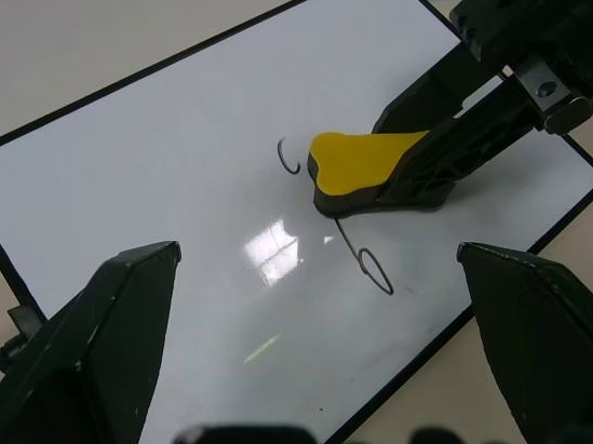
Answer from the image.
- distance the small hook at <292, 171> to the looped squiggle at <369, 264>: 6.4 cm
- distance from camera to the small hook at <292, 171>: 23.0 cm
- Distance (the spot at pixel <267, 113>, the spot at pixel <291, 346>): 12.9 cm
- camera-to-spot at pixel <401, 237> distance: 21.9 cm
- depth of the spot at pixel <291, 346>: 20.0 cm
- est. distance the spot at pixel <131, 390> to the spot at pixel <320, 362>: 13.7 cm
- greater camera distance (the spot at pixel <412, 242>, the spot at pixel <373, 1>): the spot at pixel <373, 1>
